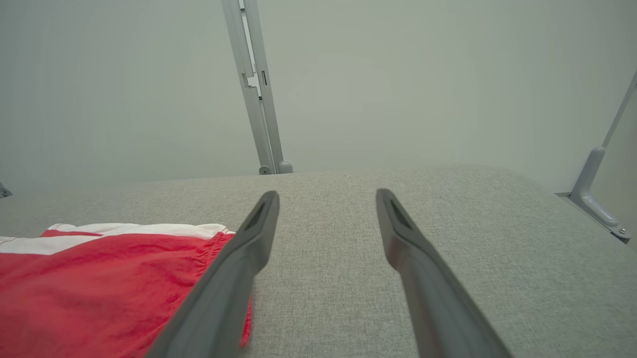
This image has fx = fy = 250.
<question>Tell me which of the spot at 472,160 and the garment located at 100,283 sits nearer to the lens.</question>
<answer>The garment located at 100,283</answer>
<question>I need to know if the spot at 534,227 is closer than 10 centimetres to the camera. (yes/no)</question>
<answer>No</answer>
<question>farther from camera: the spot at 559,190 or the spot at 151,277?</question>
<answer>The spot at 559,190</answer>
